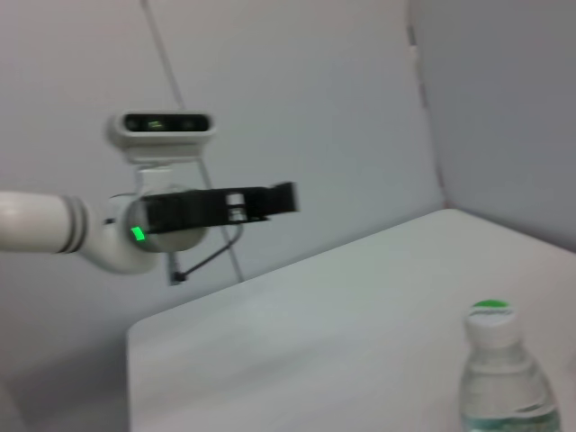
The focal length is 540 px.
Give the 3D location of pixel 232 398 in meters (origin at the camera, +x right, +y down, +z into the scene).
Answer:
(-0.069, 0.203, 0.615)

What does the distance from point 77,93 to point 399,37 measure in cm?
51.3

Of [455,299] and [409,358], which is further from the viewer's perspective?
[455,299]

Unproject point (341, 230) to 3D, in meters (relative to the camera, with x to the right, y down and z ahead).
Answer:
(0.085, 0.024, 0.966)

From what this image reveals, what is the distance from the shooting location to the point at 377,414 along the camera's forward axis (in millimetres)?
531

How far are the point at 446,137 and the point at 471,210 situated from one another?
0.133 m

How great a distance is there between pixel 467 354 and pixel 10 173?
25.64 inches

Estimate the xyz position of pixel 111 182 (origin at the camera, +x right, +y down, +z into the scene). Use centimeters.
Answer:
(-27.4, -5.3, 82.2)

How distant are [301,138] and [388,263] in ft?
0.817

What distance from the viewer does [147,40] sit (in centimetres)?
78.8

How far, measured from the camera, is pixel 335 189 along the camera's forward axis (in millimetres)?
943

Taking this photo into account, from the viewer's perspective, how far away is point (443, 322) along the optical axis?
2.130ft

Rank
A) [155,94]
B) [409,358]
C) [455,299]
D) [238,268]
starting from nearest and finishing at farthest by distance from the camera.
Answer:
[409,358] → [455,299] → [155,94] → [238,268]

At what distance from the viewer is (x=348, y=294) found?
0.778m

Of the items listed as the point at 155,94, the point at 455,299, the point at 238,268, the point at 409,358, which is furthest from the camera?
the point at 238,268

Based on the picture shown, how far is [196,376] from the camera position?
2.220 ft

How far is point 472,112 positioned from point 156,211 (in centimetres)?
59.5

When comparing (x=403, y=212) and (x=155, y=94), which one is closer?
(x=155, y=94)

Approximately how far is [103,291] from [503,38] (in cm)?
68.7

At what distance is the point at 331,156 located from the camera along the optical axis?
0.925 m

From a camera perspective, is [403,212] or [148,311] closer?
[148,311]

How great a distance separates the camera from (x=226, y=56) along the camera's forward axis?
32.61 inches

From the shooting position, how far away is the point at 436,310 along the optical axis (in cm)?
67.9
